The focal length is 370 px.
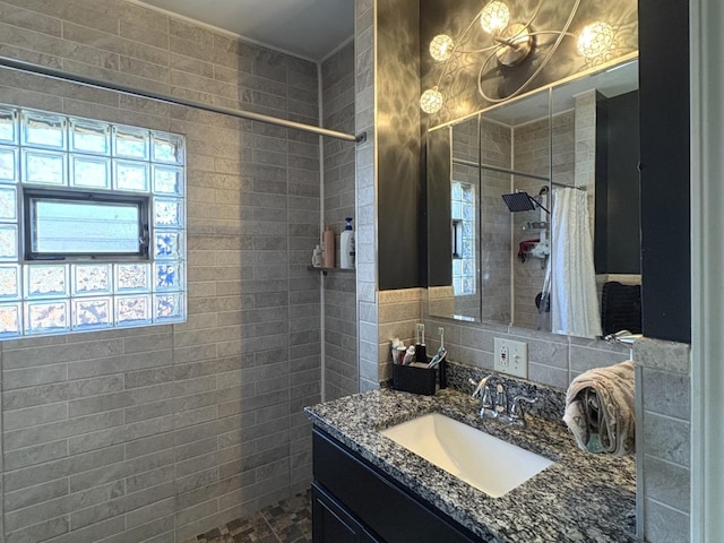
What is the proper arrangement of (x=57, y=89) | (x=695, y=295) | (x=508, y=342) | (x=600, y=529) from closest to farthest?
(x=695, y=295) < (x=600, y=529) < (x=508, y=342) < (x=57, y=89)

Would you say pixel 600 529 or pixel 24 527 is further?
pixel 24 527

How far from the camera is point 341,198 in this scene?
88.9 inches

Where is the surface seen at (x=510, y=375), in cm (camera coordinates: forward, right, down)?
(135, 54, 37)

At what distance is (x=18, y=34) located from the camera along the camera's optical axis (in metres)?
1.57

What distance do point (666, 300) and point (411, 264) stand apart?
1.06m

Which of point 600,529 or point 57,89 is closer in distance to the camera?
point 600,529

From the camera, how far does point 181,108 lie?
1.93 metres

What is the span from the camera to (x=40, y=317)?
1.67m

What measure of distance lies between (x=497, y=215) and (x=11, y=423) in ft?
7.13

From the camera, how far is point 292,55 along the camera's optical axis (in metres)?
2.26

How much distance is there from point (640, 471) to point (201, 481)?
6.68 feet

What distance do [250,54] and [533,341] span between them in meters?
2.08

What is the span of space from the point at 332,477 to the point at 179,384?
43.5 inches

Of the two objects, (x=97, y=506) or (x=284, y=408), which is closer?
(x=97, y=506)

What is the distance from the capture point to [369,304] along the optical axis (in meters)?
1.61

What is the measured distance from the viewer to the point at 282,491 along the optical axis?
2258mm

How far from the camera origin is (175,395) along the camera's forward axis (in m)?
1.94

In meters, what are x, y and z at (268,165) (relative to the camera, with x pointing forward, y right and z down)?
(2.20, -0.55, -0.62)

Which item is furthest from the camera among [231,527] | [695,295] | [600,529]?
[231,527]

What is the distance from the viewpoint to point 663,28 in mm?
690

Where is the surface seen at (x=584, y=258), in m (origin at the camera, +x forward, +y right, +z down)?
(1.17, 0.69, -0.04)

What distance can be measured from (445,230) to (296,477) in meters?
1.78
